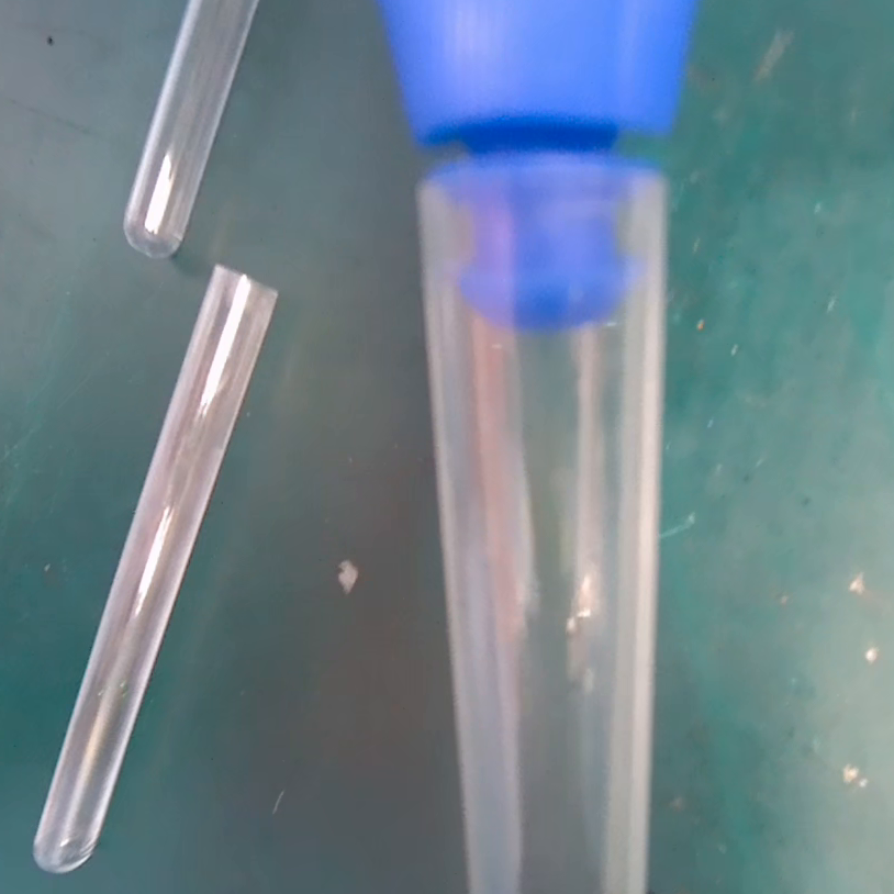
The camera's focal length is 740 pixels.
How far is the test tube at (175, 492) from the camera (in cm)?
18.1
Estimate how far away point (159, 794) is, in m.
0.184
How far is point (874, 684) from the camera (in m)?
0.134
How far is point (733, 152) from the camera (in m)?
0.146
